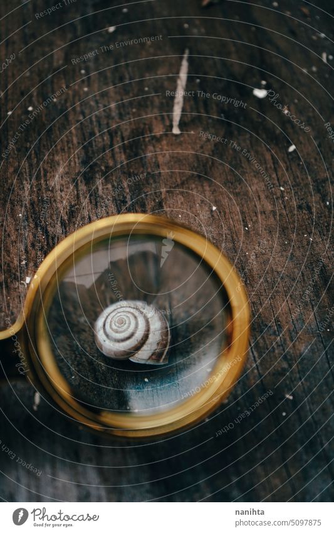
**Question:** So how far away from us is the surface at 14,343 in this picture? [cm] Round it.
**Answer:** It's roughly 16 cm from the lens.

**Question:** If you measured straight from the snail shell at pixel 133,333 to the surface at 14,343 with a ruler, what would you get? [cm] Round it.
**Answer:** approx 3 cm

**Question:** Give the depth of the snail shell at pixel 133,333 relative to the camera. [cm] Round it.
**Answer:** About 15 cm from the camera.

**Question:** the depth at the surface at 284,383? [cm] Round it.
**Answer:** The camera is 16 cm from the surface at 284,383.

**Question:** Are the camera and the surface at 213,396 separated by more than 10 cm?
**Answer:** yes

**Question:** From this vantage point, how far off is the surface at 328,252? [cm] Round it.
**Answer:** 17 cm, roughly.

**Question:** how far is it the surface at 213,396 to the surface at 284,383
[cm] Round it.
**Answer:** Estimated: 2 cm.

